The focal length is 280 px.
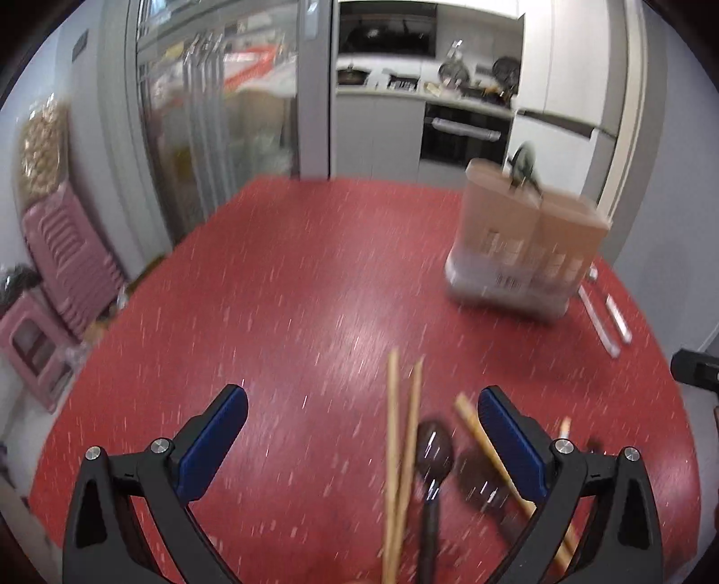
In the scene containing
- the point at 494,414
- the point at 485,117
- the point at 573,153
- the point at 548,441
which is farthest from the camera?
the point at 485,117

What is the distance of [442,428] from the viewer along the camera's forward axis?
0.608 ft

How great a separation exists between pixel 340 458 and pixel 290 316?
14.5cm

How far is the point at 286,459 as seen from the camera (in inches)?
6.56

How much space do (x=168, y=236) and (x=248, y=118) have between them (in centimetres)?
55.6

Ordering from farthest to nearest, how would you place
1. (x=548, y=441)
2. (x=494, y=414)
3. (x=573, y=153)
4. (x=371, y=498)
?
1. (x=573, y=153)
2. (x=371, y=498)
3. (x=494, y=414)
4. (x=548, y=441)

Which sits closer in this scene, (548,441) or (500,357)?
(548,441)

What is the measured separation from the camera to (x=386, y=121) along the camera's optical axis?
5.237 ft

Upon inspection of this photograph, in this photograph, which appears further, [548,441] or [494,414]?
[494,414]

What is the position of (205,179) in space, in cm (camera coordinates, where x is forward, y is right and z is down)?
(64.8, -45.5, -37.0)

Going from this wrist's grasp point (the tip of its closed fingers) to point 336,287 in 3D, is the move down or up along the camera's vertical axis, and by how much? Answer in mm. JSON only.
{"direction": "up", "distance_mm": 56}

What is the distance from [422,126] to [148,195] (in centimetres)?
166.0

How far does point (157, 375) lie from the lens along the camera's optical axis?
20.3cm

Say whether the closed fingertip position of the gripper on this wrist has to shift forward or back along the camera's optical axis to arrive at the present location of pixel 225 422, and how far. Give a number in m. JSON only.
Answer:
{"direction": "back", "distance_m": 0.044}

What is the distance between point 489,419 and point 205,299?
298mm

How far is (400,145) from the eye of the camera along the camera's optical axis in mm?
1697

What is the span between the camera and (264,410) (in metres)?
0.193

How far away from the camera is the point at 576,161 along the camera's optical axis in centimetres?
49.3

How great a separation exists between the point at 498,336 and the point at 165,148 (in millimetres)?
996

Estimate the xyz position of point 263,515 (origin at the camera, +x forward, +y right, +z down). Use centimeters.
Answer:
(13.5, -6.5, 13.7)

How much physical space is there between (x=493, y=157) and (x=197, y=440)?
207.0 cm

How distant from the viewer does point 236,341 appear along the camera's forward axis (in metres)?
0.239

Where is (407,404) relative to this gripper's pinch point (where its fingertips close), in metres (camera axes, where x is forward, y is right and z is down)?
(0.072, 0.034, 0.040)

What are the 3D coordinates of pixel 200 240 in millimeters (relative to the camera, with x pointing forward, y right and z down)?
(372, -253, -104)

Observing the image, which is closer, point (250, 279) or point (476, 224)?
point (476, 224)

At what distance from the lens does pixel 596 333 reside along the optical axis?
0.256 m

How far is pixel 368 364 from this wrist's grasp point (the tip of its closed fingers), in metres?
0.100
